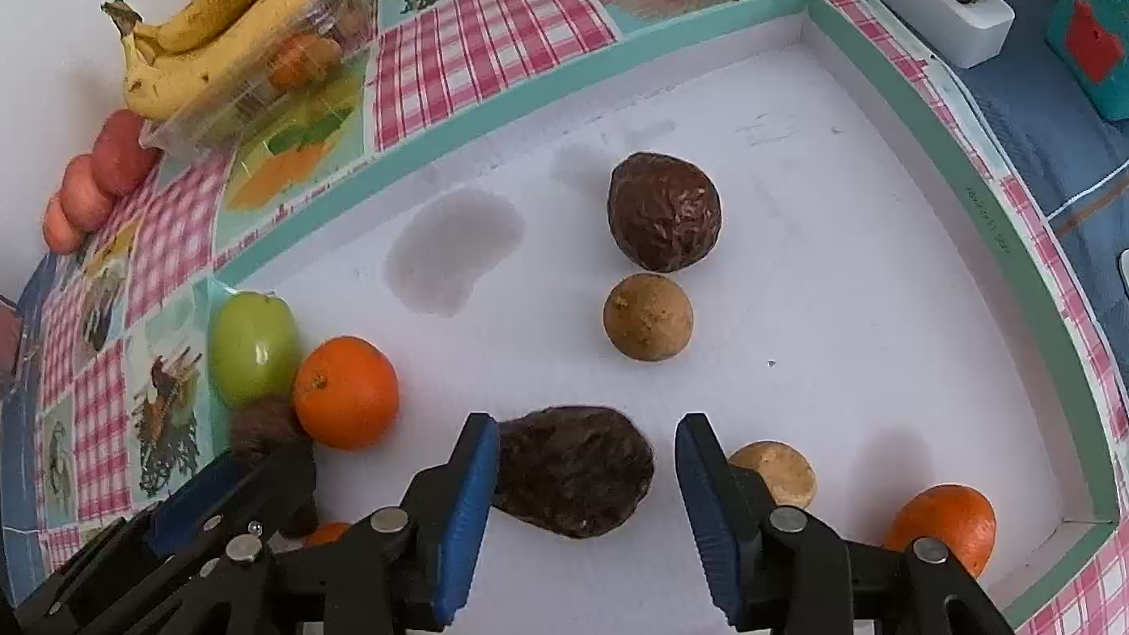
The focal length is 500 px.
Operator: how far away is the small brown fruit at x=646, y=311 from the camera in this shot
Give it in cm. Reply in plain English.
Robot: The depth of the small brown fruit at x=646, y=311 is 13.6 centimetres.
Operator: how far away is the green fruit at x=255, y=351 from the camera in this shot
Give it in cm. Reply in plain English.
Robot: The depth of the green fruit at x=255, y=351 is 15.7 centimetres.
Operator: how far away is the orange at x=344, y=387 from the camera in this shot
Give it in cm. Reply in plain English.
Robot: The depth of the orange at x=344, y=387 is 14.4 centimetres.
Operator: Give your best guess for how wide the small brown fruit at x=646, y=311 is. Give it in cm. Reply in plain English.
Robot: Side to side, the width of the small brown fruit at x=646, y=311 is about 2.6 centimetres.
Operator: How far does the small brown fruit at x=646, y=311 sit from the orange at x=344, y=387 (cm)? Reply in plain English.
Robot: The real-world distance between the orange at x=344, y=387 and the small brown fruit at x=646, y=311 is approximately 9.7 centimetres.
